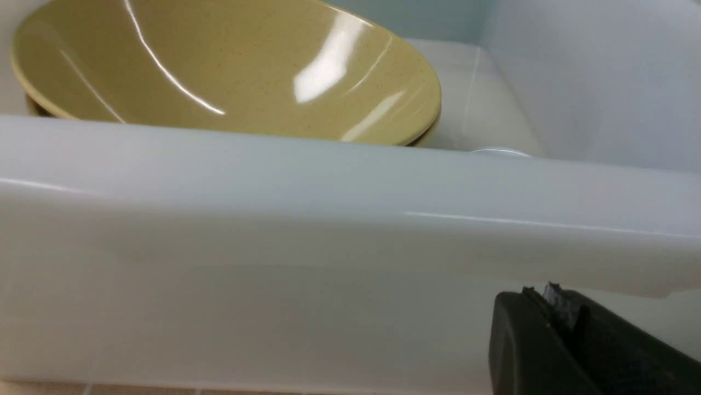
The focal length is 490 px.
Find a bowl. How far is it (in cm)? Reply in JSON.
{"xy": [229, 66], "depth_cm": 35.0}
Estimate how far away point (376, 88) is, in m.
0.33
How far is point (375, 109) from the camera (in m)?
0.32
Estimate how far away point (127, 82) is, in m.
0.29
